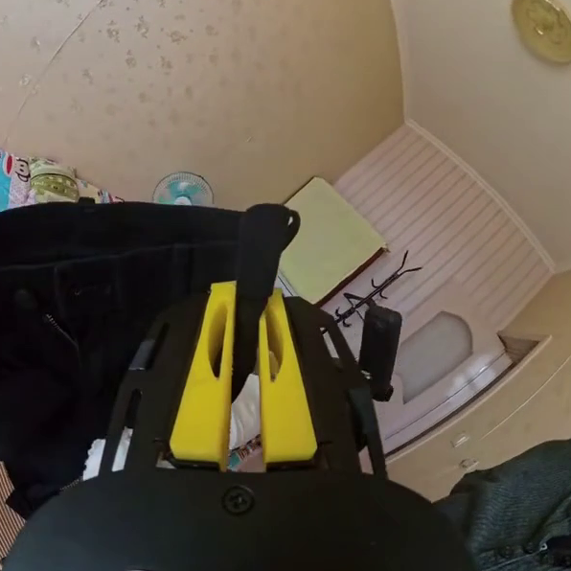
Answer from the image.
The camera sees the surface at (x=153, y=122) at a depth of 127 cm.
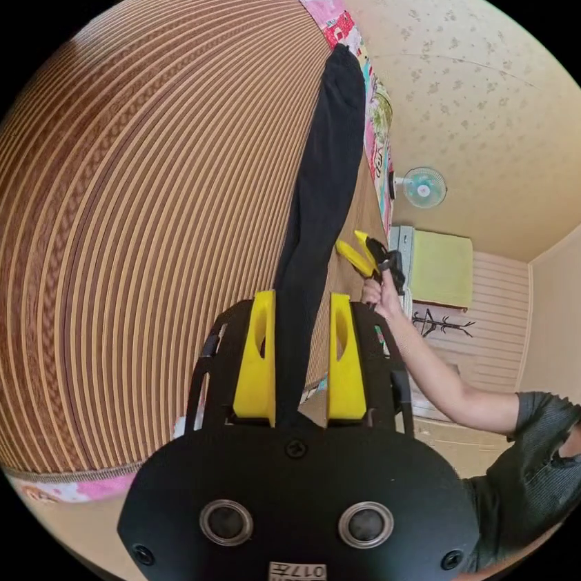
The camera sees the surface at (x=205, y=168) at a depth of 16 cm.
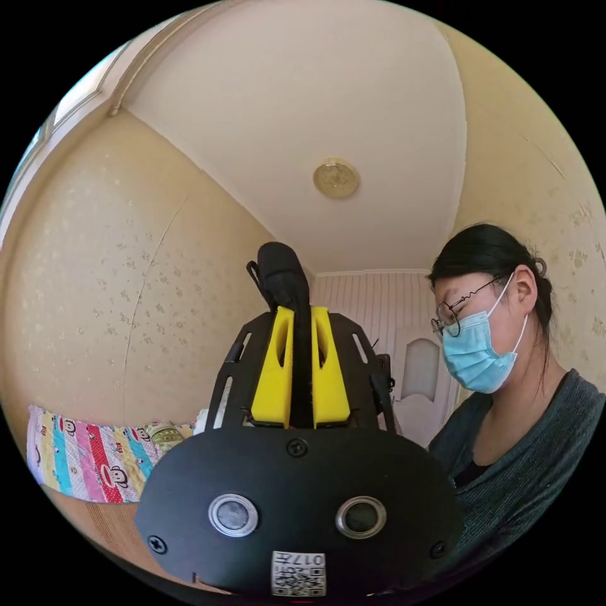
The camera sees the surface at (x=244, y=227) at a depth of 216 cm.
